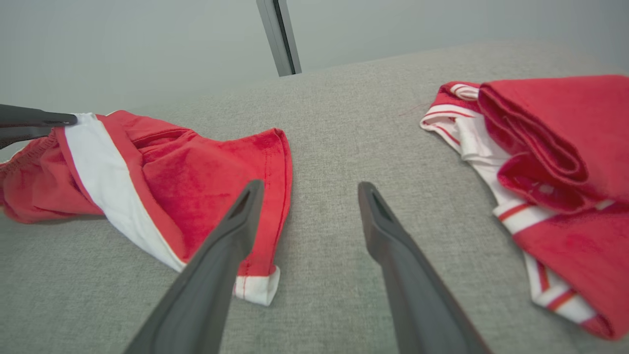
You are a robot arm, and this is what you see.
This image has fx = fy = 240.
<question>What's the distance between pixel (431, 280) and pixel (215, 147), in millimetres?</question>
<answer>~189 mm</answer>
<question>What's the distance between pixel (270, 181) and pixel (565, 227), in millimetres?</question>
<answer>~171 mm</answer>
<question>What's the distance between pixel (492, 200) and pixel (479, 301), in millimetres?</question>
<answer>~62 mm</answer>
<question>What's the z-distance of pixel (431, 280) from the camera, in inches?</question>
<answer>~2.5 in</answer>
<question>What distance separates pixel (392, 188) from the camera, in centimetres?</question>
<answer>~16.2 cm</answer>
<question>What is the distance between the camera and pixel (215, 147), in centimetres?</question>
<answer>~20.6 cm</answer>
